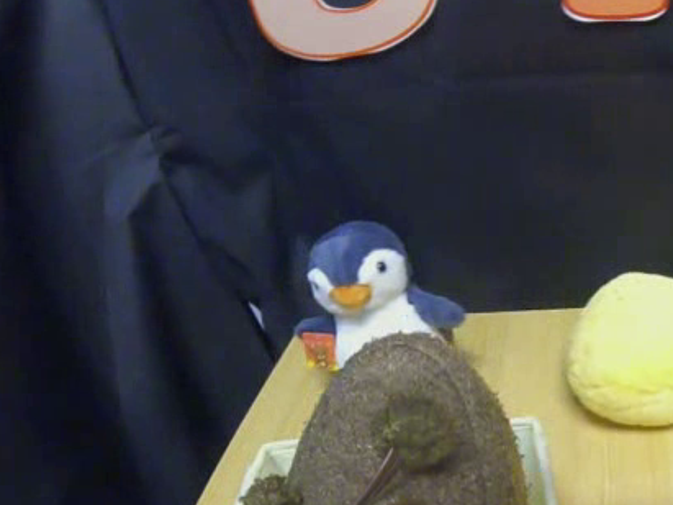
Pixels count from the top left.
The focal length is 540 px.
[INFO] estimated depth of the brown furry shoe located at (393, 495): 11.8 cm
[INFO] 3D dist point (194, 464) to the brown furry shoe located at (393, 495): 99.9 cm
[INFO] additional distance point (216, 176) beyond point (274, 440): 37.3 cm
[INFO] true distance point (590, 87) to point (198, 40): 61.7 cm
[INFO] 3D distance between point (274, 440) and point (413, 138): 48.0 cm
[INFO] camera depth of point (198, 40): 82.1 cm
[INFO] point (216, 176) distance from point (295, 228): 18.0 cm
